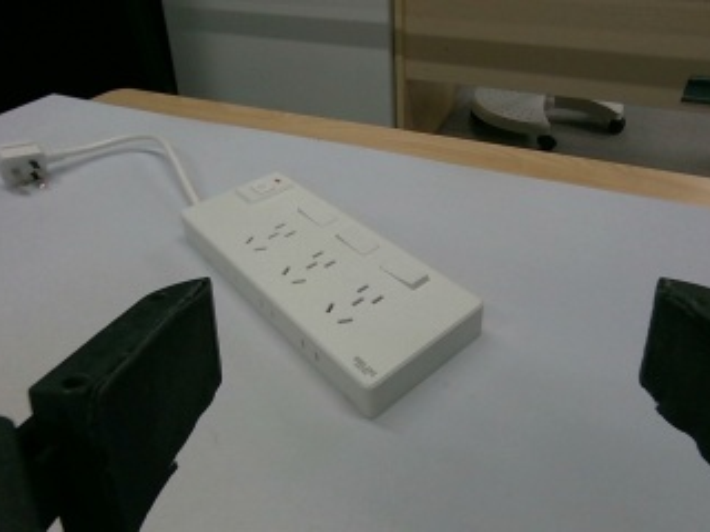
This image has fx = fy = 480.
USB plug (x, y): No USB plug in view
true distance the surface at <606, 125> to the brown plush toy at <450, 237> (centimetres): Not in view
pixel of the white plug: <21, 162>
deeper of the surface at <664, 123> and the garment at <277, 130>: No garment in view
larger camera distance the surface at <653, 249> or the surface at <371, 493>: surface at <653, 249>
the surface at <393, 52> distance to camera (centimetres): 146.3
